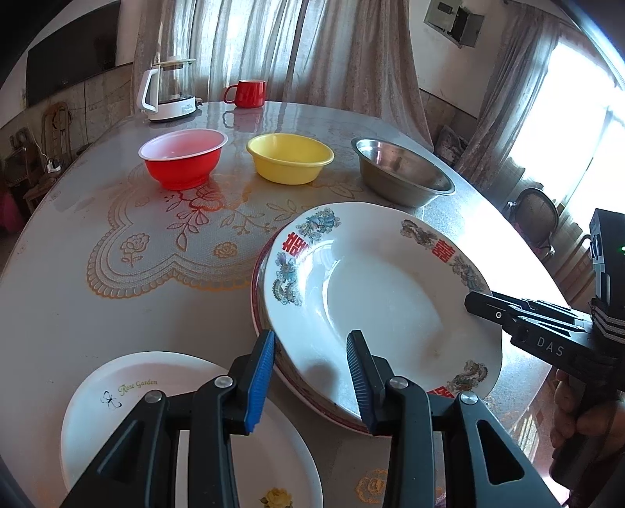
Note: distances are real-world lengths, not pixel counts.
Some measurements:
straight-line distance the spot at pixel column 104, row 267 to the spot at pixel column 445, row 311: 32 cm.
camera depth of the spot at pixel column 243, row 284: 19 cm.
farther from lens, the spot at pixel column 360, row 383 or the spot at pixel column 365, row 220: The spot at pixel column 365, row 220.
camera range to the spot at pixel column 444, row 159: 212 cm.
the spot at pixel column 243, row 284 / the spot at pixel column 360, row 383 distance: 13 cm.
